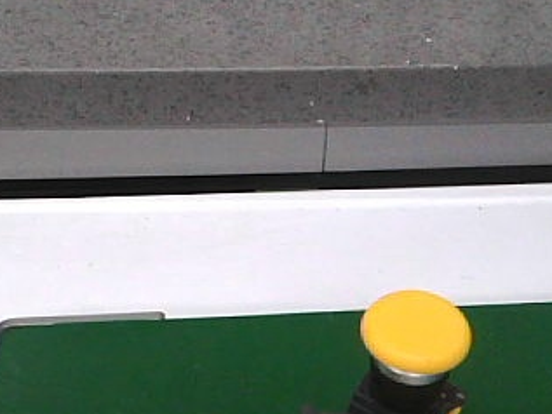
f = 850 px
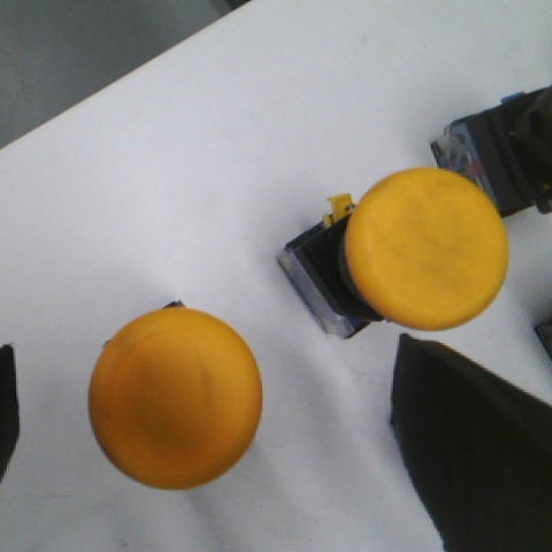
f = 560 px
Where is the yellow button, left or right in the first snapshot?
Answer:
right
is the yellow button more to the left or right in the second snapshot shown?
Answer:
right
